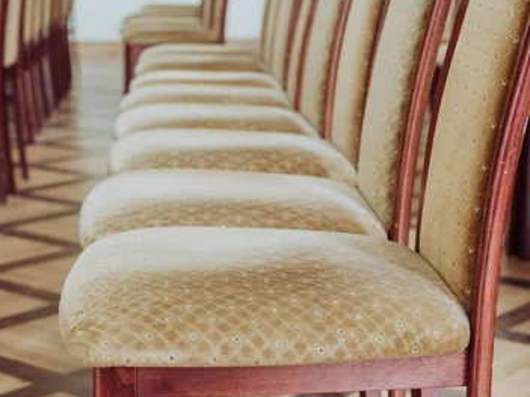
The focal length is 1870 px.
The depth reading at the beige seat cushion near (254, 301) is 202cm.
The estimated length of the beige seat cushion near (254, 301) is 43cm.
